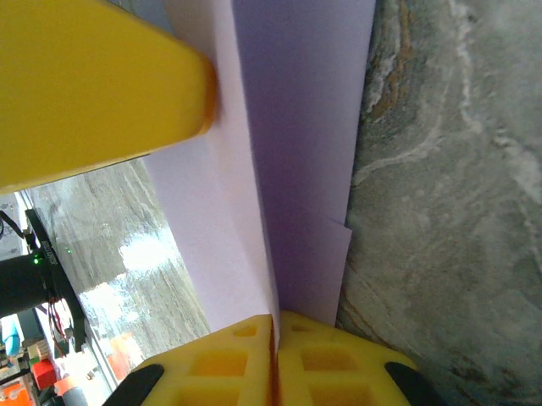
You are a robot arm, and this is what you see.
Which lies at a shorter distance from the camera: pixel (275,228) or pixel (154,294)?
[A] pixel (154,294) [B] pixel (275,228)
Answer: B
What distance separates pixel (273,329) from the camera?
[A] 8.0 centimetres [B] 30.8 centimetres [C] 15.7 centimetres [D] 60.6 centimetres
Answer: A
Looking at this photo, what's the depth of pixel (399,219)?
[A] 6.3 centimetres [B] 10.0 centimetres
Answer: A
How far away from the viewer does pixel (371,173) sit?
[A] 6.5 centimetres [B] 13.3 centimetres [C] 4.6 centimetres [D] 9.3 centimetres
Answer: A
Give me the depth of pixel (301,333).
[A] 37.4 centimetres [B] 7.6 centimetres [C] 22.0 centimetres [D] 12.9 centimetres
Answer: B
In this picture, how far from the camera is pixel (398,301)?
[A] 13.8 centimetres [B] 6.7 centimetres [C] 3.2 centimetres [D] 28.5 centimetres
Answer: B
